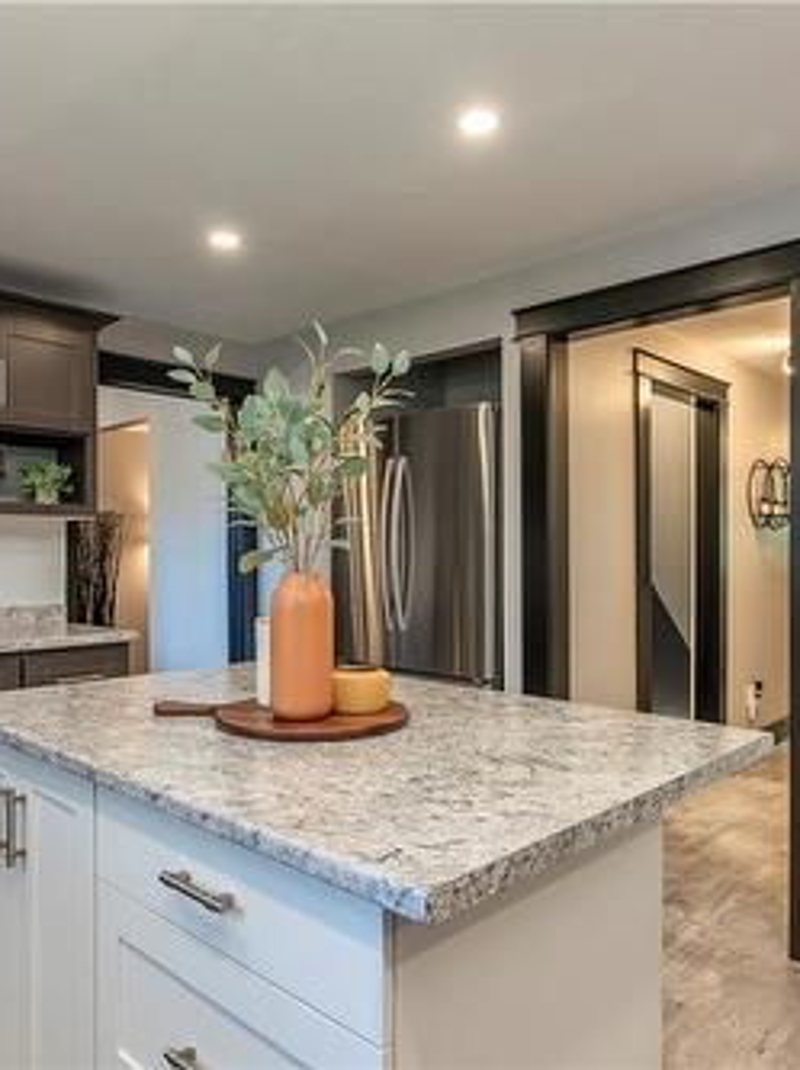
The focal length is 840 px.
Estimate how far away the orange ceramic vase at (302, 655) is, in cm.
155.6
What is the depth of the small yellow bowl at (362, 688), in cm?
164.6
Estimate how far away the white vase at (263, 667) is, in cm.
167.3
